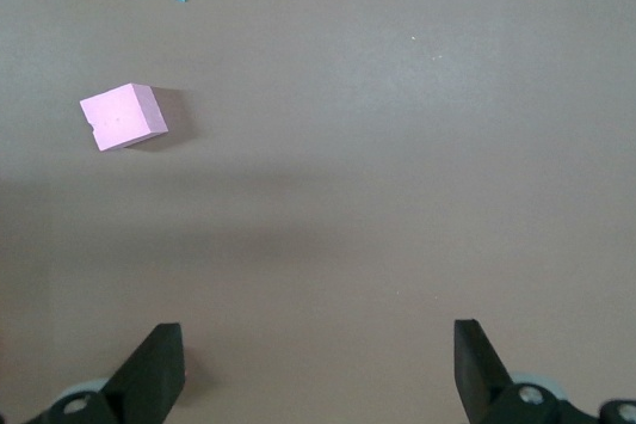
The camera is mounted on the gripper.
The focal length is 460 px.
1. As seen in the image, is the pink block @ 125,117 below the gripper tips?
no
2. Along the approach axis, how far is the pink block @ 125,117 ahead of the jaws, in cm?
36.1 cm
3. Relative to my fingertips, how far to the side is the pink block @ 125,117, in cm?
left by 23.6 cm
